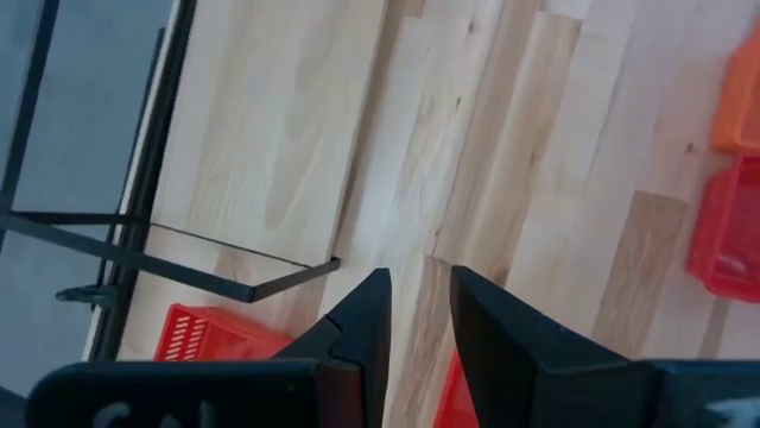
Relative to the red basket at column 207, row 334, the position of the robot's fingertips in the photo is higher.
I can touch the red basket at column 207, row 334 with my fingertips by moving 0.21m to the left, 0.21m down and 0.26m forward.
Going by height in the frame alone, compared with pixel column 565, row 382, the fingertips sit higher.
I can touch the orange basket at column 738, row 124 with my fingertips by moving 0.28m to the right, 0.02m up and 0.23m forward.
